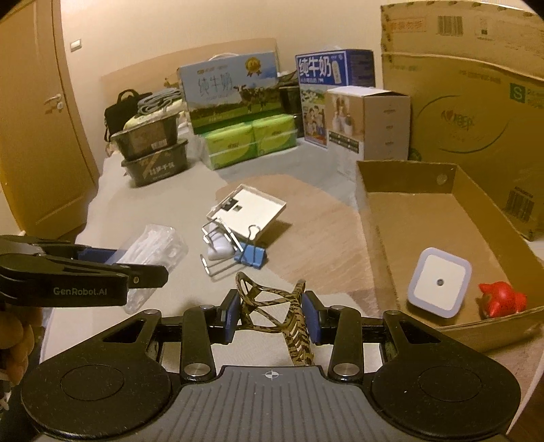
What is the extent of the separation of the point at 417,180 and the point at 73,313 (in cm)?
63.6

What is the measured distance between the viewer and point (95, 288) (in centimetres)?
10.9

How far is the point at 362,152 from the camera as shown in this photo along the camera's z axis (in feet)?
1.433

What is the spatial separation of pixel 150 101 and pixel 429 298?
4.587 ft

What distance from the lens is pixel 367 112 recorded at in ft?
1.288

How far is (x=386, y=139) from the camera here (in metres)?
0.437

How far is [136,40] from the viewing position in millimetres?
1146

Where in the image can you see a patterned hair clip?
[272,306]

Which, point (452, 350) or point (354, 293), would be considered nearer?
point (452, 350)

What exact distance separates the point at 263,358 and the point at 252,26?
2081 mm

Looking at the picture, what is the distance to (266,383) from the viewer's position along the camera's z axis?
53 mm

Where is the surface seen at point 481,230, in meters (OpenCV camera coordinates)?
(0.344, -0.008, 0.312)

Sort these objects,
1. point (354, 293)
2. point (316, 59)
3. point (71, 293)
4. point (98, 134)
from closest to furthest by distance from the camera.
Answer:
point (71, 293) < point (354, 293) < point (316, 59) < point (98, 134)

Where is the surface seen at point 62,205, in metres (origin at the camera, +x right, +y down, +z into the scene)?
(-1.564, -0.224, 1.421)

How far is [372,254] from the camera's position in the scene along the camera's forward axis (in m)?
0.292

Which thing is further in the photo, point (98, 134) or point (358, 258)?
point (98, 134)

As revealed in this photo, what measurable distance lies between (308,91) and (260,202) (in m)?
0.441

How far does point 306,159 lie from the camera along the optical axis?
0.623 metres
